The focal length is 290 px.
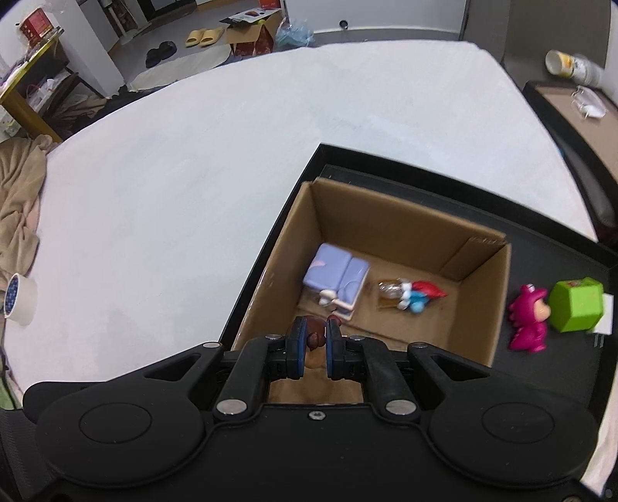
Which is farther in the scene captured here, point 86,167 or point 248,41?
point 248,41

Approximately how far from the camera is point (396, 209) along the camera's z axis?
19.3 centimetres

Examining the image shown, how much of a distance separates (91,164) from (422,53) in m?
0.662

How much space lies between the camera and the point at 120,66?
1.488 meters

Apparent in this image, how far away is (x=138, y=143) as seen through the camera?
1.334 feet

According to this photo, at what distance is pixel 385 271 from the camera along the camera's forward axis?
0.857 feet

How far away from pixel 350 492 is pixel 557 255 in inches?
13.80

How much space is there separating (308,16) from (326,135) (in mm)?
1213

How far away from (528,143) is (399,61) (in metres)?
0.254

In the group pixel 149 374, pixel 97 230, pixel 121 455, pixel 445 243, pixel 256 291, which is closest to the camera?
pixel 121 455

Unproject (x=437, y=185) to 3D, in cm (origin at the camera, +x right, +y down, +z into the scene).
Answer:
(12.9, -7.8, 28.3)

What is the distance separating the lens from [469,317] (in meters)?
0.200

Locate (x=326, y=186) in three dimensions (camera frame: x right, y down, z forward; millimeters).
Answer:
(7, -50, 201)

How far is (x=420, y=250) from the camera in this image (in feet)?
0.748

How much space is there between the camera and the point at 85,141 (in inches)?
17.91

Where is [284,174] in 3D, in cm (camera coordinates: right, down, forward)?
(-3.9, -10.0, 33.5)

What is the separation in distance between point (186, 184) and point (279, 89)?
211 millimetres

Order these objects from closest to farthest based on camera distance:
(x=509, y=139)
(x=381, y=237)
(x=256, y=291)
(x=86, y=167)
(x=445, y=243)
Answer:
(x=256, y=291)
(x=445, y=243)
(x=381, y=237)
(x=509, y=139)
(x=86, y=167)

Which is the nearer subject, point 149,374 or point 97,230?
point 149,374

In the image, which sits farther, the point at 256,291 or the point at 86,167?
the point at 86,167

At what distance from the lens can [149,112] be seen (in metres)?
0.437

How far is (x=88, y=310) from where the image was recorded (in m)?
0.304

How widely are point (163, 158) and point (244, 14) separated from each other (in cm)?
126.4
